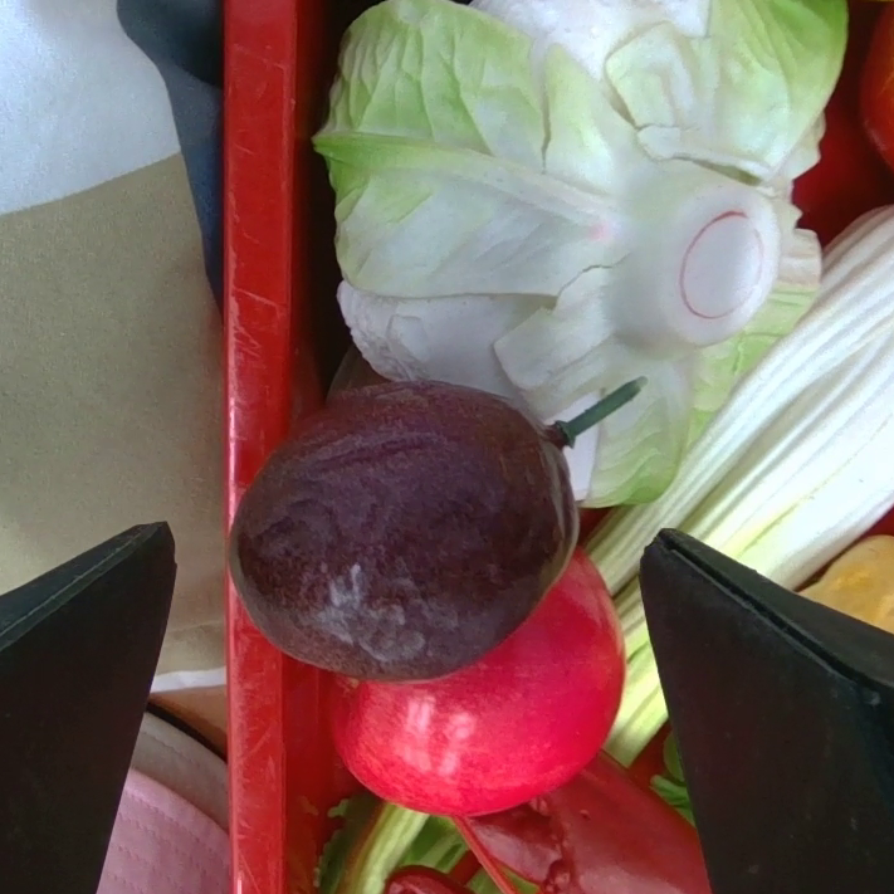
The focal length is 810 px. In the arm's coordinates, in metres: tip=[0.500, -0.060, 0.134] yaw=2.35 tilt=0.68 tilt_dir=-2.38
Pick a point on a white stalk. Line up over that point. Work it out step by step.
White stalk: at (820, 396)
Spot straight below the gripper: (401, 542)
Error right in the picture: about 0.108 m
Error up in the picture: about 0.018 m
Picture right, in the arm's axes = (cos(yaw), sin(yaw)) = (cos(2.35), sin(2.35)) = (-0.703, 0.711)
Picture up, in the arm's axes = (-sin(yaw), cos(yaw)) = (-0.711, -0.703)
Move = error right * picture right + error up * picture up = 0.108 * (-0.703, 0.711) + 0.018 * (-0.711, -0.703) = (-0.089, 0.064) m
Goal = tip + move = (0.500, -0.060) + (-0.089, 0.064) = (0.411, 0.004) m
Length of the move = sqrt((-0.089)^2 + 0.064^2) = 0.110 m
Lined up to begin with (within 0.02 m)? 0.110 >= 0.02, so no
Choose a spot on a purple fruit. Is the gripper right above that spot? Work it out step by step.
Purple fruit: at (404, 528)
Spot straight below the gripper: (401, 542)
Error right in the picture: about 0.001 m
Error up in the picture: about 0.008 m
Picture right, in the arm's axes = (cos(yaw), sin(yaw)) = (cos(2.35), sin(2.35)) = (-0.703, 0.711)
Picture up, in the arm's axes = (-sin(yaw), cos(yaw)) = (-0.711, -0.703)
Move = error right * picture right + error up * picture up = 0.001 * (-0.703, 0.711) + 0.008 * (-0.711, -0.703) = (-0.006, -0.005) m
Goal = tip + move = (0.500, -0.060) + (-0.006, -0.005) = (0.494, -0.065) m
Length of the move = sqrt((-0.006)^2 + (-0.005)^2) = 0.008 m
Lined up (within 0.02 m)? 0.008 < 0.02, so yes
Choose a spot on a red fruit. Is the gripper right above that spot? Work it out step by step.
Red fruit: at (489, 708)
Spot straight below the gripper: (401, 542)
Error right in the picture: about 0.019 m
Error up in the picture: about -0.045 m
Picture right, in the arm's axes = (cos(yaw), sin(yaw)) = (cos(2.35), sin(2.35)) = (-0.703, 0.711)
Picture up, in the arm's axes = (-sin(yaw), cos(yaw)) = (-0.711, -0.703)
Move = error right * picture right + error up * picture up = 0.019 * (-0.703, 0.711) + (-0.045) * (-0.711, -0.703) = (0.019, 0.045) m
Goal = tip + move = (0.500, -0.060) + (0.019, 0.045) = (0.519, -0.015) m
Length of the move = sqrt(0.019^2 + 0.045^2) = 0.049 m
Lined up (within 0.02 m)? 0.049 >= 0.02, so no
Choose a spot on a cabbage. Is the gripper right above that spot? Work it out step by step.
Cabbage: at (556, 171)
Spot straight below the gripper: (401, 542)
Error right in the picture: about 0.029 m
Error up in the picture: about 0.068 m
Picture right, in the arm's axes = (cos(yaw), sin(yaw)) = (cos(2.35), sin(2.35)) = (-0.703, 0.711)
Picture up, in the arm's axes = (-sin(yaw), cos(yaw)) = (-0.711, -0.703)
Move = error right * picture right + error up * picture up = 0.029 * (-0.703, 0.711) + 0.068 * (-0.711, -0.703) = (-0.069, -0.027) m
Goal = tip + move = (0.500, -0.060) + (-0.069, -0.027) = (0.431, -0.087) m
Length of the move = sqrt((-0.069)^2 + (-0.027)^2) = 0.074 m
Lined up (within 0.02 m)? 0.074 >= 0.02, so no
